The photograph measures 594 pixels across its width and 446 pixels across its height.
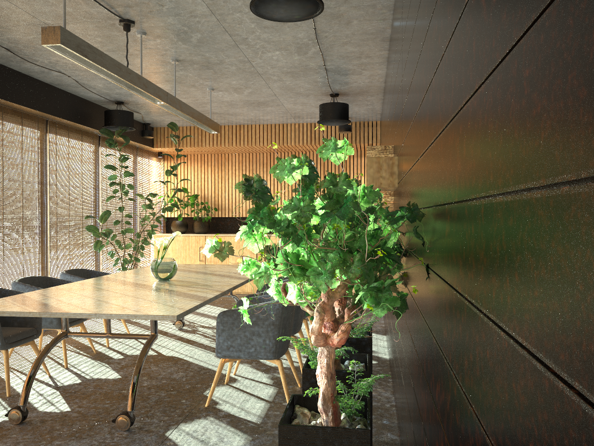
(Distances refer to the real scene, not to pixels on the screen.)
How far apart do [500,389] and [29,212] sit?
7490 millimetres

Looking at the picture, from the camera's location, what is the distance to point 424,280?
204 centimetres

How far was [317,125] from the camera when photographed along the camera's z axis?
10.1m

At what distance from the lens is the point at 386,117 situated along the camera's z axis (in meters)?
6.54

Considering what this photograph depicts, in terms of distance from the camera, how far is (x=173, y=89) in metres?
7.49

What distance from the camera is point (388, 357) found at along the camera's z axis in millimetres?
5828

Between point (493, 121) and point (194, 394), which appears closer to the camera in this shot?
point (493, 121)

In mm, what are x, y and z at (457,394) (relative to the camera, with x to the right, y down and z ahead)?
(397, 424, 1273)

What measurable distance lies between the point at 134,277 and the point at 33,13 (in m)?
2.90

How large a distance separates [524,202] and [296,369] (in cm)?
504

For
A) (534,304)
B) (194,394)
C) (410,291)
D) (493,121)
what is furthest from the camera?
(194,394)

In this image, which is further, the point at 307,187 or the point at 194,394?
the point at 194,394

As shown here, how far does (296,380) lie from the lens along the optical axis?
16.0 feet

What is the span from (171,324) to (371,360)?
5289 mm

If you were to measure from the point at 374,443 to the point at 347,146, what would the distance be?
2546 millimetres

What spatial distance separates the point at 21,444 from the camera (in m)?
3.69

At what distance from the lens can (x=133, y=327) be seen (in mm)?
7608

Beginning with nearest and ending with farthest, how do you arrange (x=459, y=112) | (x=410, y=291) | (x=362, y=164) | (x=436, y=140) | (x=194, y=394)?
(x=459, y=112), (x=436, y=140), (x=410, y=291), (x=194, y=394), (x=362, y=164)

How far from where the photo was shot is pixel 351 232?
6.31 ft

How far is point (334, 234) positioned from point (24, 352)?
5.60 metres

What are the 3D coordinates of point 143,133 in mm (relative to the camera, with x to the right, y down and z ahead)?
(-3011, -1759, 10095)

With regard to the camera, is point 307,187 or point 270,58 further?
point 270,58

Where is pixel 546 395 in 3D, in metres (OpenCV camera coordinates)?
(0.31, 0.21, 0.63)
